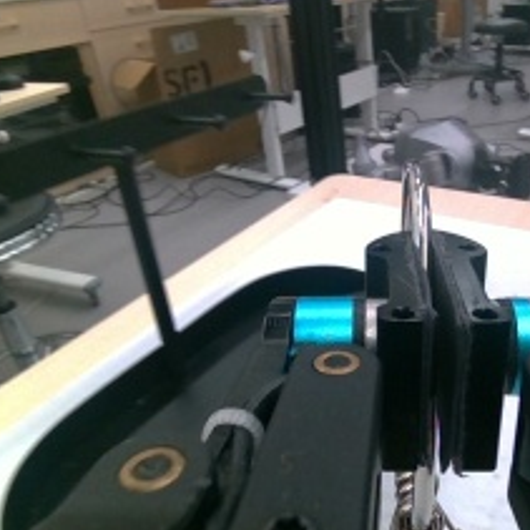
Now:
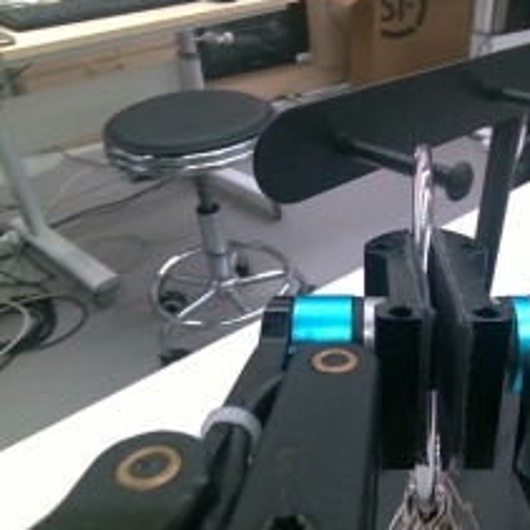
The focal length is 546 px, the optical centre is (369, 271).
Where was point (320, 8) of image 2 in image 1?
[105, 94]
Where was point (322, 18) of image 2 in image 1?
[110, 103]
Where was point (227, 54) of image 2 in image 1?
[12, 152]
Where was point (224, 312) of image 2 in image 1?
hidden
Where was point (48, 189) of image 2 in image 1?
out of view
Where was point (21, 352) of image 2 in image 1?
out of view
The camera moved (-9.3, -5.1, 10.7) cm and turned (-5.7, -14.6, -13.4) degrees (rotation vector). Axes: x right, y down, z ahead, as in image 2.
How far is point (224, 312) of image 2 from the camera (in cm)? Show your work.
In image 1: hidden, so can't triangulate
Depth ~ 128.7 cm
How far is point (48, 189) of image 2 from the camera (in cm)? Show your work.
In image 1: out of view, so can't triangulate
Depth ~ 185.1 cm
